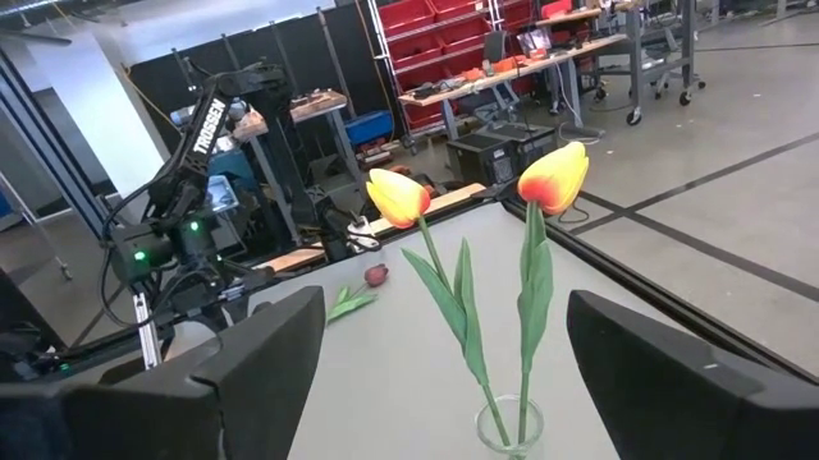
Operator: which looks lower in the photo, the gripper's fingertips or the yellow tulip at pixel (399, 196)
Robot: the gripper's fingertips
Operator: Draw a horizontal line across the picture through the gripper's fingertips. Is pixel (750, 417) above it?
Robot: nope
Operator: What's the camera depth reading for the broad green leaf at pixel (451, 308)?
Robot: 289 millimetres
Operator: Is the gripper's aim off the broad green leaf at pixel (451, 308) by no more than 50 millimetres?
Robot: nope
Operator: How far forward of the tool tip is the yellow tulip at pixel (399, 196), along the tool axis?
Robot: 179 millimetres
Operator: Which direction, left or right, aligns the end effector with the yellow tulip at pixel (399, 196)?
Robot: left
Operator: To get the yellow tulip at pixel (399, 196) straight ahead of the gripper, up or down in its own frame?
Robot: down
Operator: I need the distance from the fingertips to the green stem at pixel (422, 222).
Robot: 185 millimetres
